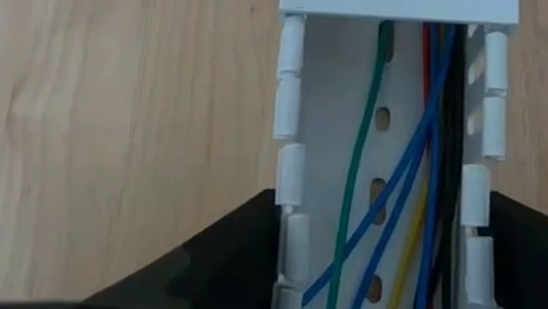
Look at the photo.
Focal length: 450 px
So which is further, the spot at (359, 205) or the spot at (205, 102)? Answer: the spot at (205, 102)
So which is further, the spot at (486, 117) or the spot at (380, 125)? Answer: the spot at (380, 125)
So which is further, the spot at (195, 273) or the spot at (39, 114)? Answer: the spot at (39, 114)
